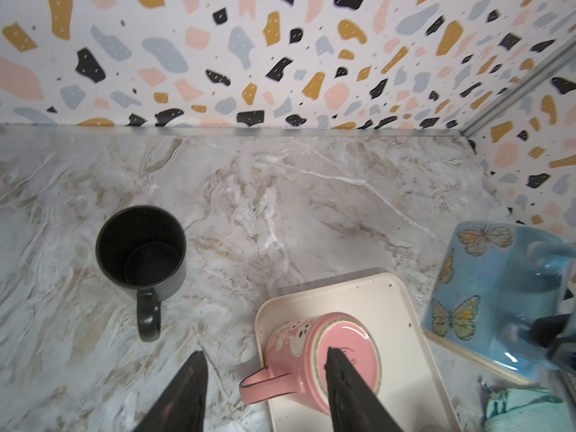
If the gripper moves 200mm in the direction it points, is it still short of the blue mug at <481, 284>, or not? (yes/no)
No.
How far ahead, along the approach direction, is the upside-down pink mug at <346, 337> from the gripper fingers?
~10.7cm.
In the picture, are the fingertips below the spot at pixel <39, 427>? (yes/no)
No.
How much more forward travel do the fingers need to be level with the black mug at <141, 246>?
~21.8cm.
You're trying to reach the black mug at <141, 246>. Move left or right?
Left.
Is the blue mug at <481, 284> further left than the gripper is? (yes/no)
No.
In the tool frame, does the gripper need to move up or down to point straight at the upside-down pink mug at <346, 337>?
Down.
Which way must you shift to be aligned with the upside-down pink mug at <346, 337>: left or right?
Right.
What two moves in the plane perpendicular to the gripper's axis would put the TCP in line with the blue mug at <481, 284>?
Right 18.3cm / down 4.5cm.
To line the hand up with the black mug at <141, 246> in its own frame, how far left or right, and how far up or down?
Left 16.5cm / down 7.8cm.
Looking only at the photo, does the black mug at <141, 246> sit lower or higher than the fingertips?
Higher.
